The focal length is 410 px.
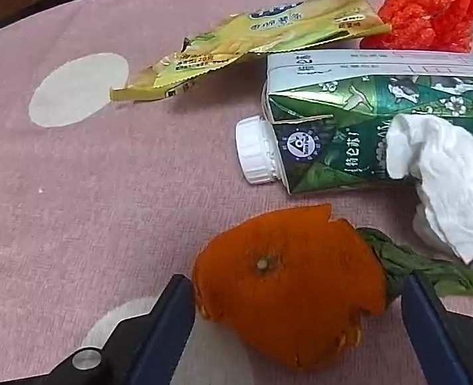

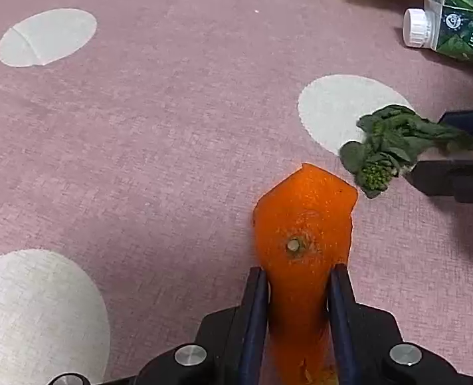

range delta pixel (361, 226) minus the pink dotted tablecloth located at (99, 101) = -1.3 inches.
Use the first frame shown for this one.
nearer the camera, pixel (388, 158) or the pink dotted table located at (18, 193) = Pixel (388, 158).
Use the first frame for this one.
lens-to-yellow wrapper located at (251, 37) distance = 7.6 inches.
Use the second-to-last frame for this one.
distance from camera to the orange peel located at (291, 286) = 4.6 inches.
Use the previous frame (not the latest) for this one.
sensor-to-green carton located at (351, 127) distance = 5.2 inches.
